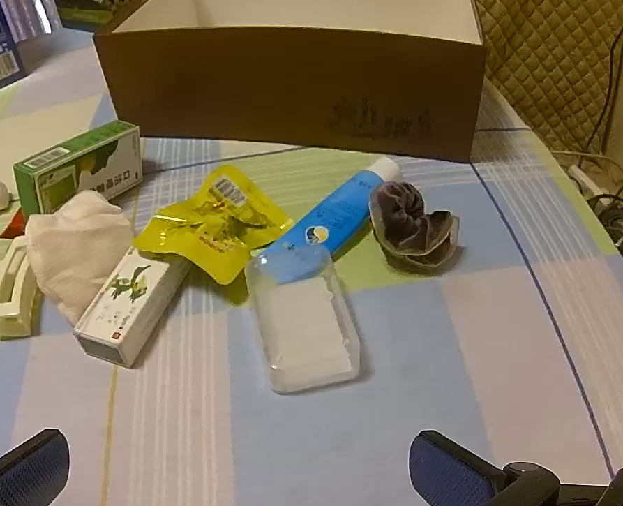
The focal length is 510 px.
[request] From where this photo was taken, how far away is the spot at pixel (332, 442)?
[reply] 28.0 centimeters.
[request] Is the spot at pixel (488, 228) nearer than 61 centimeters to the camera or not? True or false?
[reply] True.
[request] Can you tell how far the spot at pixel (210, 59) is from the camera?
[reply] 42.1 centimeters.
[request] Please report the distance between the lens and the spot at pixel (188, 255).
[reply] 33.1 centimeters.
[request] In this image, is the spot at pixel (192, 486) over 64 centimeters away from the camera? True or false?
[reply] False.
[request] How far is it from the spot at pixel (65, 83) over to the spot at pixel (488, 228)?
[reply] 54.0 centimeters.
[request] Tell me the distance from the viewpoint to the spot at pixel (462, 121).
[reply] 42.0 centimeters.
